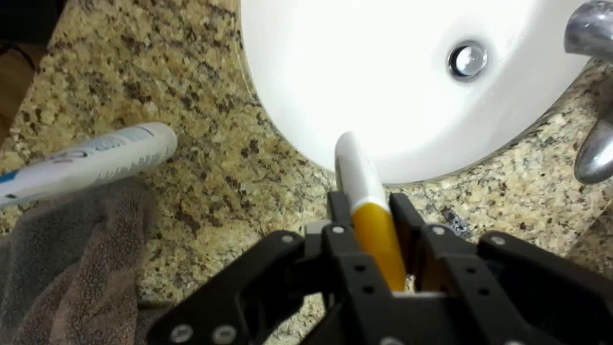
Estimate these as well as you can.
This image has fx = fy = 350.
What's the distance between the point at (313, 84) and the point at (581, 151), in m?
0.287
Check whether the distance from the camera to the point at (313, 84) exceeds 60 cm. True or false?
False
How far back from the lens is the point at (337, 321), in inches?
3.4
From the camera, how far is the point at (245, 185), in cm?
35.2
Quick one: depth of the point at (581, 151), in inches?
14.4
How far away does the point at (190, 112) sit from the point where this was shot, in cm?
33.3
